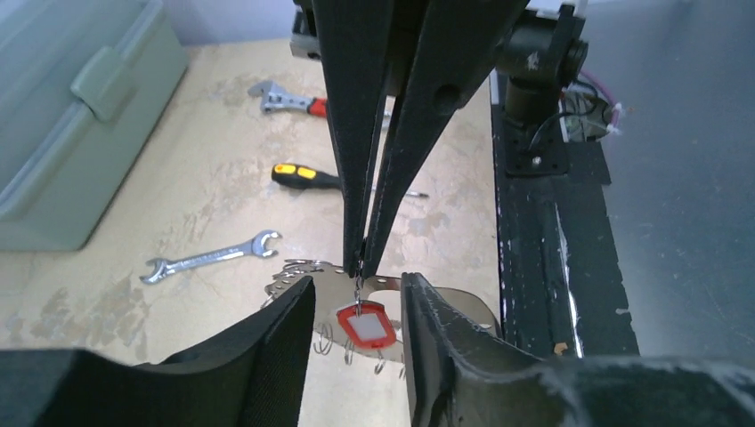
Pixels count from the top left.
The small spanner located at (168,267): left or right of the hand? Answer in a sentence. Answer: I'd say left.
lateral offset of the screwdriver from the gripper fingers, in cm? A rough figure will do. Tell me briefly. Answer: Probably 10 centimeters left.
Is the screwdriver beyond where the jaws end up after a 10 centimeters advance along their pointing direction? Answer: yes
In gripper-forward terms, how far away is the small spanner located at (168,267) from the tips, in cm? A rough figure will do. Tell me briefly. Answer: 18 centimeters.
